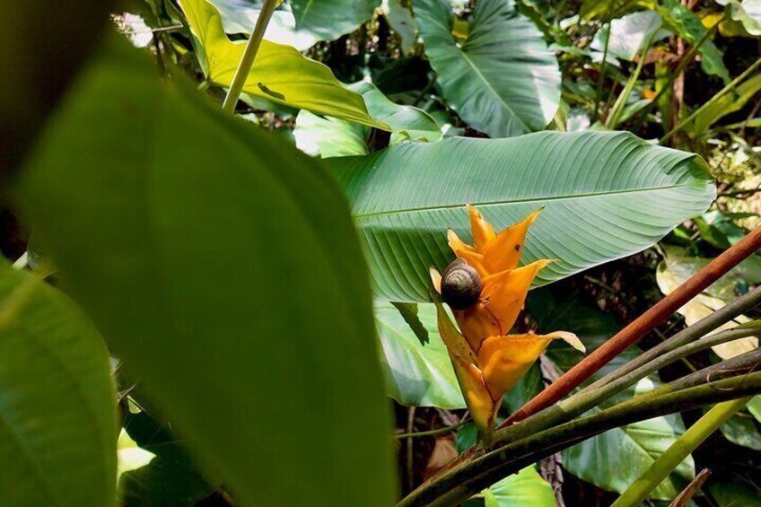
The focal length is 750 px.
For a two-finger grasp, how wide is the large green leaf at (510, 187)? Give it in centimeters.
10.9 cm.
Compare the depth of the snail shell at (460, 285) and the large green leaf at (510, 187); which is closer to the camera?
The snail shell.
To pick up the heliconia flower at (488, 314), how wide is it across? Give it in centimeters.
7.4 cm.
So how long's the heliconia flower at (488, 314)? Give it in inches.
4.7 in.
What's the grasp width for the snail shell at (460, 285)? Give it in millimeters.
27 mm.
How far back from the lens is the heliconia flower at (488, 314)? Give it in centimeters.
40.8 cm.
